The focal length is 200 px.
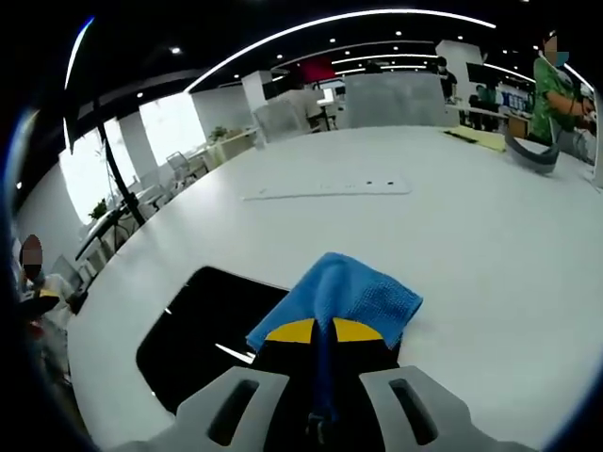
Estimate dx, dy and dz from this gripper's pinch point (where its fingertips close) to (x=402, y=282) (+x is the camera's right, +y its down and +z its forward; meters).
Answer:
(0.062, -0.012, 0.020)

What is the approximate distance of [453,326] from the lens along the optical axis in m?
0.103

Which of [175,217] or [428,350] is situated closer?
[428,350]

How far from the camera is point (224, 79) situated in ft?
13.164

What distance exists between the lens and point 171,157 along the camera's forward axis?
2.944 metres

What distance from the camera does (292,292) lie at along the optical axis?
0.136m

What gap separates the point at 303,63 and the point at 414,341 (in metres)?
3.034

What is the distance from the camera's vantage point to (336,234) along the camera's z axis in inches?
8.59

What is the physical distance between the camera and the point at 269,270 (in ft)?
0.645

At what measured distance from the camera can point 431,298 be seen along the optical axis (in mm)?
128

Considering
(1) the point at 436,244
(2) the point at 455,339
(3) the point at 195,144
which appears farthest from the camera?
(3) the point at 195,144

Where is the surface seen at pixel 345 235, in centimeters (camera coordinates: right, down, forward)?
(3.5, 0.6, 21.4)

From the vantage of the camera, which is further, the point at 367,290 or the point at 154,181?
the point at 154,181

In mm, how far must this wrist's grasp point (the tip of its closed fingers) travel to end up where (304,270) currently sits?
64

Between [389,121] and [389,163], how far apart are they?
52.3cm

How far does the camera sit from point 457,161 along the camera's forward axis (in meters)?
0.311

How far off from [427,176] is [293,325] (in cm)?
30.4

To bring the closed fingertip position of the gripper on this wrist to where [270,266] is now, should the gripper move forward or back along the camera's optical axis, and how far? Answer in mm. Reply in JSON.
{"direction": "forward", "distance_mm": 74}

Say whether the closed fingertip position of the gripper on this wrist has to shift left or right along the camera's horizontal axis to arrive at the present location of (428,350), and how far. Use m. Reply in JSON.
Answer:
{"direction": "right", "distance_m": 0.065}

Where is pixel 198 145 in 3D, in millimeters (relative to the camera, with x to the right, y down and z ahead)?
(-2906, -2162, 4107)

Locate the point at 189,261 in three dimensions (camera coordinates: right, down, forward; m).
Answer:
(-0.178, 0.045, 0.246)

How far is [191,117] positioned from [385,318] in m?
5.678

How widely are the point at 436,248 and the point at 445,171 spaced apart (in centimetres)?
20.4

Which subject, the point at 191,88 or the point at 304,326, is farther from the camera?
the point at 191,88

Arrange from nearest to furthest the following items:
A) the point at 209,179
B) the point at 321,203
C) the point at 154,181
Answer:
the point at 321,203 → the point at 209,179 → the point at 154,181

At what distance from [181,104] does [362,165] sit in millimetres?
5518

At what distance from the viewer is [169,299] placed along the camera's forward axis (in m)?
0.190
